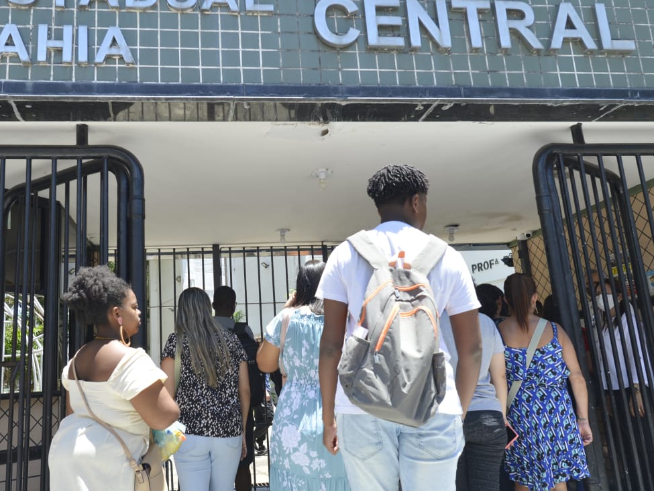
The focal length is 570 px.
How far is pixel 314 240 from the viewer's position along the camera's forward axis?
6.77 metres

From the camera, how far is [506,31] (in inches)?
145

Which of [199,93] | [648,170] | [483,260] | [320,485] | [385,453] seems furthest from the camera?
[483,260]

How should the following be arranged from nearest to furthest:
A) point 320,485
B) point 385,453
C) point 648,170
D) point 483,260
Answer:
1. point 385,453
2. point 320,485
3. point 648,170
4. point 483,260

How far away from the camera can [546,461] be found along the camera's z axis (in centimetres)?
316

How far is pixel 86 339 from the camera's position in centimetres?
327

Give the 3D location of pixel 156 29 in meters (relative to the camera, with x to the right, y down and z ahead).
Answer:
(-0.98, -1.23, 3.25)

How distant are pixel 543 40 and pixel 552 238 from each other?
123 cm

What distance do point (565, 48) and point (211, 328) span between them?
9.10 feet

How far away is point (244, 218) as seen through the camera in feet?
18.6

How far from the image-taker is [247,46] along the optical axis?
131 inches

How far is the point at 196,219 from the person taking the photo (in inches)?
220

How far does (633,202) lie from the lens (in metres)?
5.54

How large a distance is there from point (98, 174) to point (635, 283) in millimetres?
3886

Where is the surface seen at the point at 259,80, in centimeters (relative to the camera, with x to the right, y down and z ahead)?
(-39, -94, 329)

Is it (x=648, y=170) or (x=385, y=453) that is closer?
(x=385, y=453)

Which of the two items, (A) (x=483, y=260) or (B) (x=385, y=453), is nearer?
(B) (x=385, y=453)

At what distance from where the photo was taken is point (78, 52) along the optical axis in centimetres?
310

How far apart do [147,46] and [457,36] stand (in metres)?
1.85

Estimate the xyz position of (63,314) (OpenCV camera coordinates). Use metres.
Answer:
(-1.69, 0.44, 3.51)

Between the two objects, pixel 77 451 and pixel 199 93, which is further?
pixel 199 93

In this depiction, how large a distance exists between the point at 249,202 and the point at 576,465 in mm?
3264

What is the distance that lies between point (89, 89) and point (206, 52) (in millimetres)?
691
